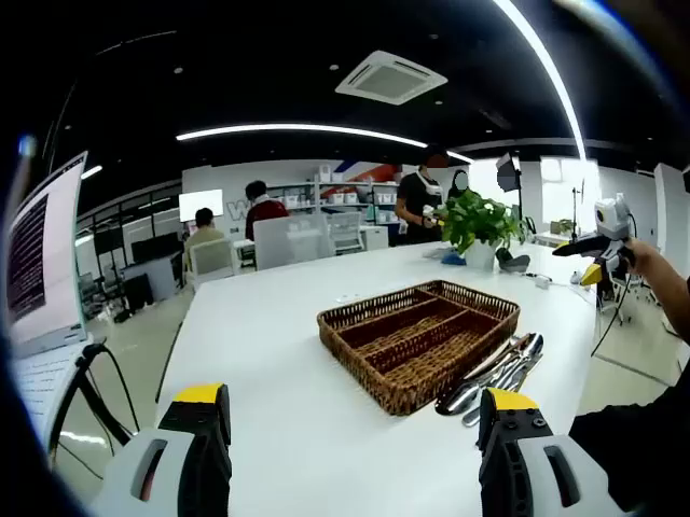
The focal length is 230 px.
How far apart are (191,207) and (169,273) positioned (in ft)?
5.44

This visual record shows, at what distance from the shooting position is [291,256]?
1.22 metres

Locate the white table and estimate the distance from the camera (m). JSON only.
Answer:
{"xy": [270, 366], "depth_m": 0.347}

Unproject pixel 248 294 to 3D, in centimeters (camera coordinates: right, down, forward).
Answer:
(-37.6, 4.7, 71.3)

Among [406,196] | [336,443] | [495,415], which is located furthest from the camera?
[406,196]

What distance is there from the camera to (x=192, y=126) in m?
2.12

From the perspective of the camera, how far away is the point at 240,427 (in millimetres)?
216

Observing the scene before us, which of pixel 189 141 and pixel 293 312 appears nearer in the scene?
pixel 293 312

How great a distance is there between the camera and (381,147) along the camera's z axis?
17.314 feet

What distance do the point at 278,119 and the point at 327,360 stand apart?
382.9 cm

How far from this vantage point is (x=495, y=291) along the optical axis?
24.00 inches

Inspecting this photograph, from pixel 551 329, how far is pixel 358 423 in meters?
0.45

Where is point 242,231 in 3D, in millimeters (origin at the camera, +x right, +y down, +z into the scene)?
(-2617, -1116, 4550)

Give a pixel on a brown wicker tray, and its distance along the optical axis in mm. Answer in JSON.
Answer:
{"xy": [415, 336], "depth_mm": 340}

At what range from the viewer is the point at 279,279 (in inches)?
34.36

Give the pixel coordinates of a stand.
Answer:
[99,408]

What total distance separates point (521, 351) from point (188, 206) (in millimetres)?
3169

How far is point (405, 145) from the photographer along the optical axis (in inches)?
204.48

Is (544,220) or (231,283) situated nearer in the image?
(231,283)

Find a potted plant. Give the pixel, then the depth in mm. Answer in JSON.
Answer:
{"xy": [478, 226], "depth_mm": 756}

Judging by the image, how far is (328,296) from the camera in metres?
0.66
